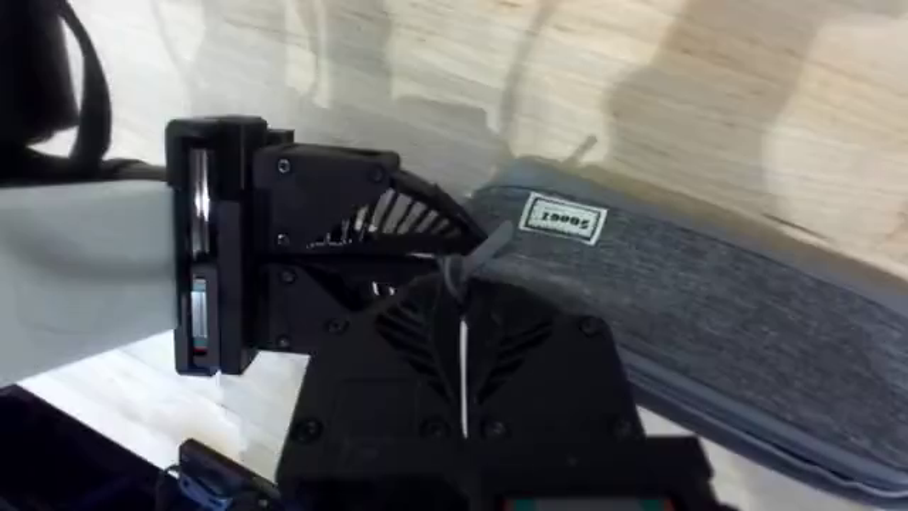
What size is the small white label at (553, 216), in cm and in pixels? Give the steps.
True size: about 3.6 cm
Endpoints: (524, 209), (601, 228)
Size in the image = sqrt((601 - 524)^2 + (228 - 209)^2) = 79 px
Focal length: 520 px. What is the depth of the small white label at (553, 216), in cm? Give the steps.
Distance from the camera = focal length * true size / size in the image = 520 * 3.6 / 79 = 23.7 cm
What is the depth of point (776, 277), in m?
0.220
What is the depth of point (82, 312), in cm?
16.3
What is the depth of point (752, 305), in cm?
21.1
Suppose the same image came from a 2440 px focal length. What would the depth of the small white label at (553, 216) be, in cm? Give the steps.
Distance from the camera = focal length * true size / size in the image = 2440 * 3.6 / 79 = 111.2 cm
